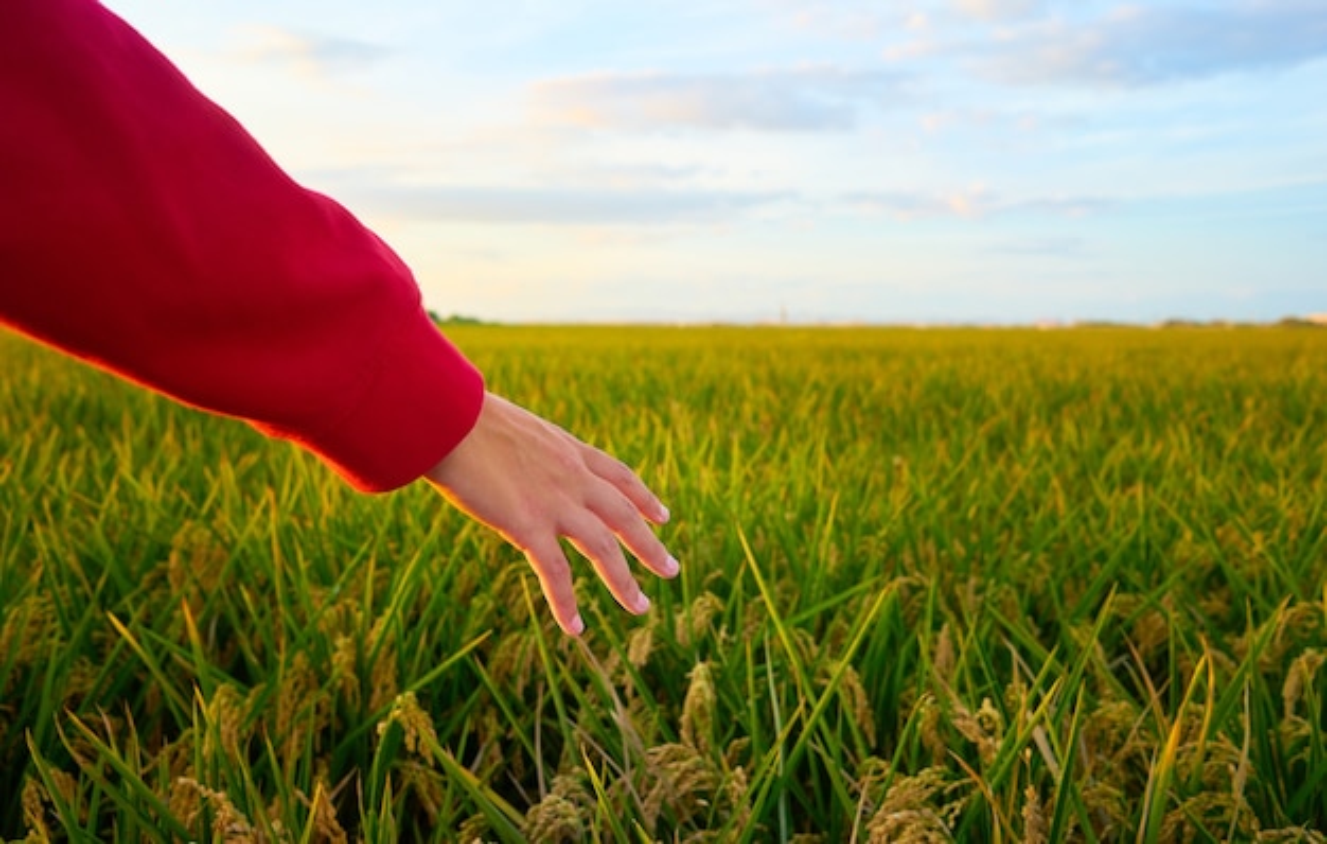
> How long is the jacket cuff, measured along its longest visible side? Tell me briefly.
It measures roughly 0.105 m.
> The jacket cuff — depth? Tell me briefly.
About 1.165 m.
